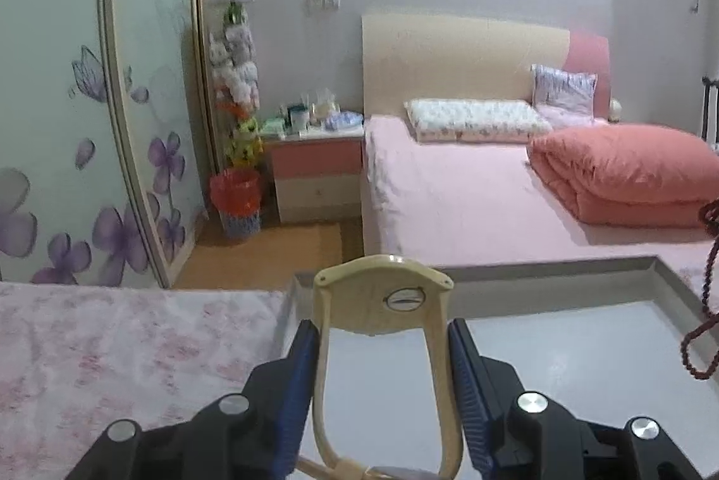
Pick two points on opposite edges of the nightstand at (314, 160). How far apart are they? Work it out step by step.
Actual size ~ 45.1 cm
Opposite edges: (313, 129), (318, 220)
Size in the image = sqrt((318 - 313)**2 + (220 - 129)**2) = 91 px
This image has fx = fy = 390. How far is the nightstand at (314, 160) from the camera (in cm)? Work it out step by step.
Distance from the camera = focal length * actual size / size in the image = 390 * 45.1 / 91 = 193.3 cm
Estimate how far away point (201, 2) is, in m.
1.616
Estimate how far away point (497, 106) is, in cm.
181.8
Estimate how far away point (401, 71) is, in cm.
186.7
